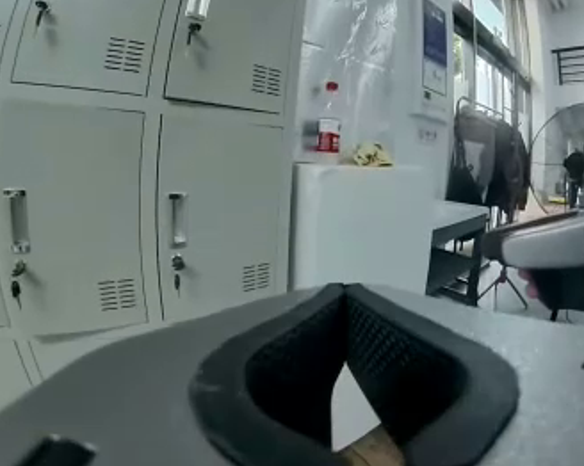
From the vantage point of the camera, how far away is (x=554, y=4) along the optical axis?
265.8 centimetres

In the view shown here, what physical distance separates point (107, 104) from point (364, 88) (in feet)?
2.31

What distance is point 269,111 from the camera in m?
0.56

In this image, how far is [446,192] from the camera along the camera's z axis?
174.6 cm

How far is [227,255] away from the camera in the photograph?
0.60 metres

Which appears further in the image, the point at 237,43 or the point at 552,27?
the point at 552,27

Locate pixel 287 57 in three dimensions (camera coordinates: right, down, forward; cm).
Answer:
(-2.3, -40.0, 53.6)

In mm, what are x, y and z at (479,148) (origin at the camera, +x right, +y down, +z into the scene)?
(1344, -547, 1568)

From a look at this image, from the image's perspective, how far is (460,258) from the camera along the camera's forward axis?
1.48 metres

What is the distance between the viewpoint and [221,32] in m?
0.45

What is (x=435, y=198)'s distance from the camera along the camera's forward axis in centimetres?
169.3

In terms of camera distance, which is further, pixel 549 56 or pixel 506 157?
pixel 549 56

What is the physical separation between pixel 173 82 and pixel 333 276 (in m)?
0.57

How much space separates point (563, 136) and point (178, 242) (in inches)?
229.01

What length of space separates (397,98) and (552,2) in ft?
21.01

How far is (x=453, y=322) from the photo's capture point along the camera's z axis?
72mm

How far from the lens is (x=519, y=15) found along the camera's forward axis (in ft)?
9.14

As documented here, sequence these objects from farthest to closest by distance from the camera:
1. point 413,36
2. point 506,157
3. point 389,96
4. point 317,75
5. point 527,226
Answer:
point 506,157
point 413,36
point 389,96
point 317,75
point 527,226

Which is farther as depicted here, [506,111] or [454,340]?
[506,111]

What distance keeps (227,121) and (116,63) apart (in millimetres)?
244

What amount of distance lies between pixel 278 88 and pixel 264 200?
0.26 metres

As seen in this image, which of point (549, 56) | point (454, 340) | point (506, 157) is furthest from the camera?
point (549, 56)

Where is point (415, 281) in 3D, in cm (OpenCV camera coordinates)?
(42.2, 18.7, 90.0)
